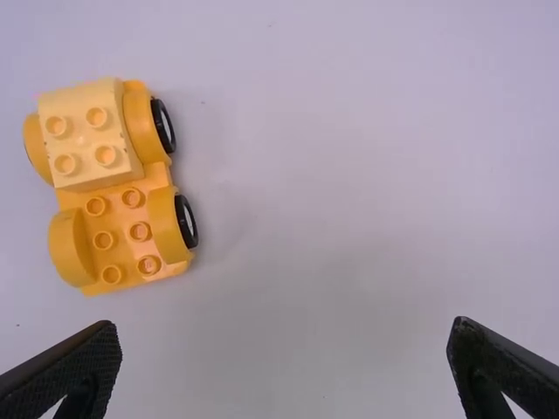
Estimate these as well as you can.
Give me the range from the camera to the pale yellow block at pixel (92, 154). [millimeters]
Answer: Approximately 139 mm.
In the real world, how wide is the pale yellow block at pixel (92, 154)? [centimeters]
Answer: 3.2 cm or so.
